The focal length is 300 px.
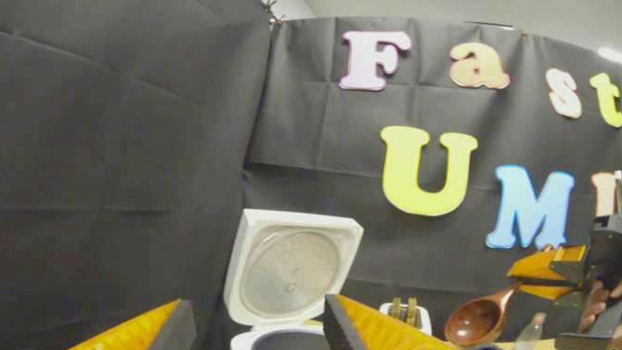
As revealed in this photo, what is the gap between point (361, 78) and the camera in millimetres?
1151

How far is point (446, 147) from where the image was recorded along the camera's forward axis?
99.6 cm

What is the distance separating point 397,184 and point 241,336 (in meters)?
0.748

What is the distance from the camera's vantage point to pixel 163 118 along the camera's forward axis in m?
0.802

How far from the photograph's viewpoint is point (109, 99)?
2.019 ft

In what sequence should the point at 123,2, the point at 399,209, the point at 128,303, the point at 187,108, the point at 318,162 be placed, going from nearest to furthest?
the point at 123,2
the point at 128,303
the point at 187,108
the point at 399,209
the point at 318,162

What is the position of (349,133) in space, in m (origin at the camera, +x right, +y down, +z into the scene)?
(0.150, -0.179, 1.103)

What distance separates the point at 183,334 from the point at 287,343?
49.9 cm

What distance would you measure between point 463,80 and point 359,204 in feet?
2.321

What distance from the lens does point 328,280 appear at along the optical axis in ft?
1.916

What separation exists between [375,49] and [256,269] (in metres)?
1.124

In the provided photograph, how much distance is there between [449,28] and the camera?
3.577ft

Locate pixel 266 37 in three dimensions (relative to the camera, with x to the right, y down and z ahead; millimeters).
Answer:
(-194, -788, 1321)

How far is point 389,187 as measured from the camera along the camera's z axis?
3.322 ft

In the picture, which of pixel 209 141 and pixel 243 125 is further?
pixel 243 125

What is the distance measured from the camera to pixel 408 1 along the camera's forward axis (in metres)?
2.270

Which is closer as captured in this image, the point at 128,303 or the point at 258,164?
the point at 128,303

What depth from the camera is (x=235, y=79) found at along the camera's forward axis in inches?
44.00

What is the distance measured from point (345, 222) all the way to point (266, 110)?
0.838m

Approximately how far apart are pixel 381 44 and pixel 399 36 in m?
0.097

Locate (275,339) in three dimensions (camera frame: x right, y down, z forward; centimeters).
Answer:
(-5.4, 37.5, 50.4)

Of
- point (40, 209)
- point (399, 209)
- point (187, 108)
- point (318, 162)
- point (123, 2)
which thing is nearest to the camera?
point (40, 209)

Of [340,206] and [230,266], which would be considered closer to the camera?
[230,266]
